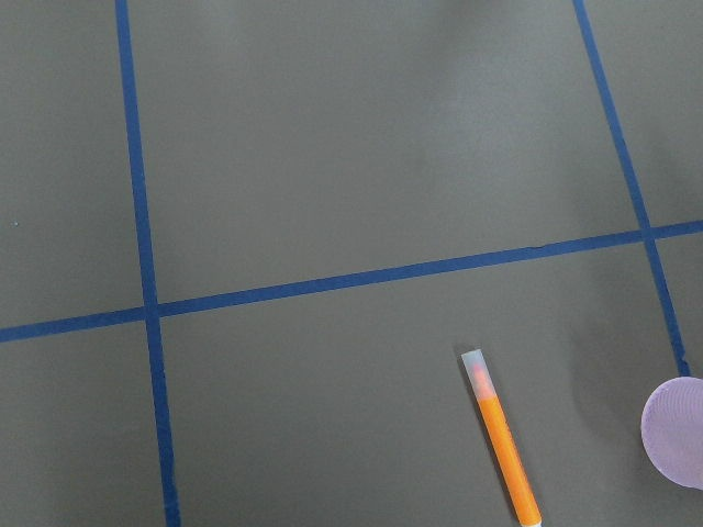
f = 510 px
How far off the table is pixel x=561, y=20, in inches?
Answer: ~0.0 inches
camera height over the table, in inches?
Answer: ~15.5 inches
